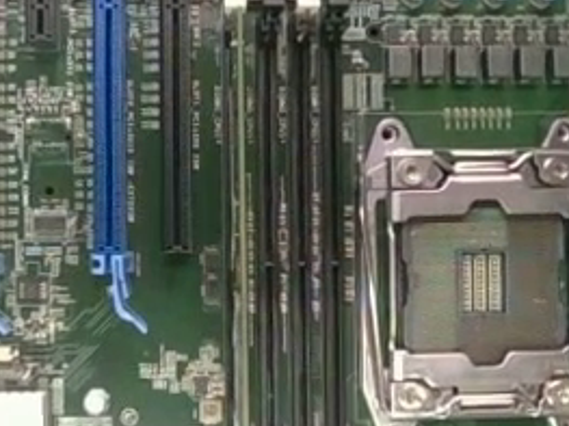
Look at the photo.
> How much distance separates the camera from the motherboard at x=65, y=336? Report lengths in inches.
Around 10.3 in.
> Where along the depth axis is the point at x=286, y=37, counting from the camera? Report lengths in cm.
Roughly 27.0 cm.
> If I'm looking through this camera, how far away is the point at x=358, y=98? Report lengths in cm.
Somewhere near 27.5 cm.
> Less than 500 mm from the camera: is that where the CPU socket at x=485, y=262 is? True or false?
true
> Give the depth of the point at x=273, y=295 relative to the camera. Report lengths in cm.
About 26.8 cm from the camera.
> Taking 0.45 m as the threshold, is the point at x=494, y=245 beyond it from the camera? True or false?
false
